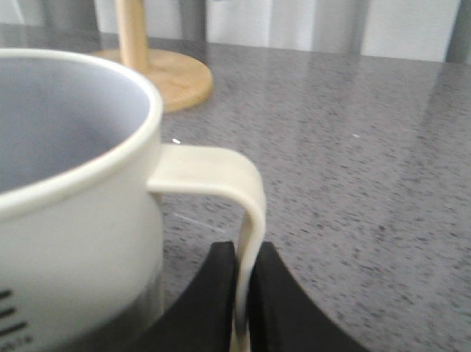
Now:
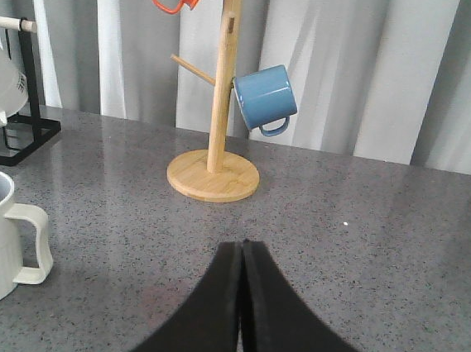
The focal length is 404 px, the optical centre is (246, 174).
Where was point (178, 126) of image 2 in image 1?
[102, 30]
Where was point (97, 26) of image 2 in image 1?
out of view
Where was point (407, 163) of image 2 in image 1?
[441, 60]
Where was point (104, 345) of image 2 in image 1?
out of view
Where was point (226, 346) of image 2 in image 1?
on the gripper
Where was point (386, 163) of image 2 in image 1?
[409, 61]
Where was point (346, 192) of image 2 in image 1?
[353, 96]
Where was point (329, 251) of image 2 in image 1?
[330, 178]
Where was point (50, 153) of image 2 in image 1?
out of view
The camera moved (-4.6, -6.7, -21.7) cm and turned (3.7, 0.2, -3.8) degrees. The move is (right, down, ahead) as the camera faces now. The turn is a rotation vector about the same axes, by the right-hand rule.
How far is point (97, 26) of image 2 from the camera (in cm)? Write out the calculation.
Same point in image 1: out of view, so can't triangulate
Depth by eye ≈ 68.1 cm
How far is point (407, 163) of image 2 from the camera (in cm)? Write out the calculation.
Same point in image 1: (441, 60)
Lens distortion: small
Corrected for the turn = (441, 60) rotated by (-3.7, -0.2, 3.8) degrees = (443, 101)
Disparity in y = 101 − 163 = -62 px
Pixels from centre = 101 − 174 = -73 px
Depth = (focal length × move down − pixels from centre × move ahead) / disparity = (404 × (-6.7) − (-73) × (-21.7)) / (-62) = (-2706.8 − 1584.1) / (-62) = -4290.9 / (-62) = 69.2 cm
